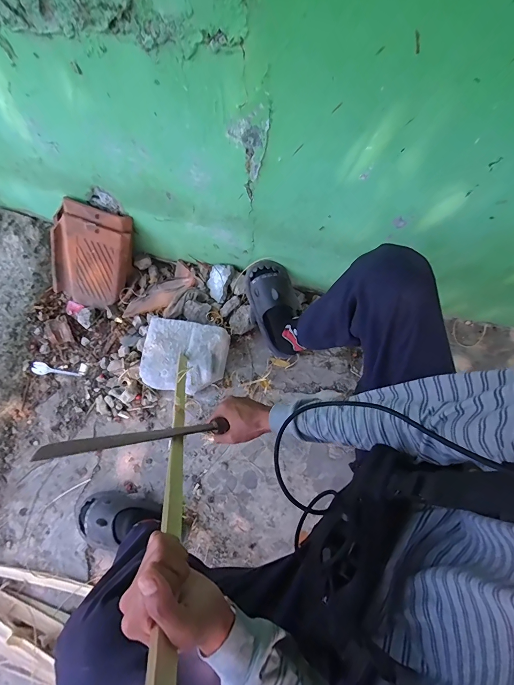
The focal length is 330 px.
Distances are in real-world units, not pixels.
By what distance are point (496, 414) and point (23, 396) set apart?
117.7 centimetres

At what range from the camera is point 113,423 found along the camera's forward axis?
0.989 metres

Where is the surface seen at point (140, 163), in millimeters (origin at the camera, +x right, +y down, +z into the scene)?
(-250, -384, 705)

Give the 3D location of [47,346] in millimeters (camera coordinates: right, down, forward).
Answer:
(-660, 13, 1038)

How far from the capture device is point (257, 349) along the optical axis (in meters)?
1.020

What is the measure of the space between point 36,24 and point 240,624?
841 mm

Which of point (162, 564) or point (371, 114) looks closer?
point (162, 564)

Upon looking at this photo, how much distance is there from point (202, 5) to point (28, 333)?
980 mm

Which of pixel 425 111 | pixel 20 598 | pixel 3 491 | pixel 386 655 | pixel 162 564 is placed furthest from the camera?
pixel 3 491

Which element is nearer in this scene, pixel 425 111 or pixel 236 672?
pixel 236 672

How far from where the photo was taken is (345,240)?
0.767 metres

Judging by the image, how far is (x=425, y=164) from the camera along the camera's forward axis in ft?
1.809

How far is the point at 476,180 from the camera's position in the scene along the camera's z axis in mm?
542

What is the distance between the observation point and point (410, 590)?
400mm

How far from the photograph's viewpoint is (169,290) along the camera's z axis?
104.1cm

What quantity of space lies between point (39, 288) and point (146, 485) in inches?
27.86

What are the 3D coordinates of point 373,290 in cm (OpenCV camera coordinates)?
(17.3, -7.8, 48.9)

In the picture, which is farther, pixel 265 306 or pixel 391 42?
pixel 265 306

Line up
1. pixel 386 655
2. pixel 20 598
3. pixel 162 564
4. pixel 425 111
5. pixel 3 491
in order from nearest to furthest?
pixel 162 564 < pixel 386 655 < pixel 425 111 < pixel 20 598 < pixel 3 491

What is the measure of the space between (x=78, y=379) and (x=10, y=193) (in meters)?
0.584

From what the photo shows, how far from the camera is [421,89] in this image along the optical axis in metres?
0.439

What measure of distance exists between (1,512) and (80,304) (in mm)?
636

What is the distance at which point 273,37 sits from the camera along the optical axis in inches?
17.07
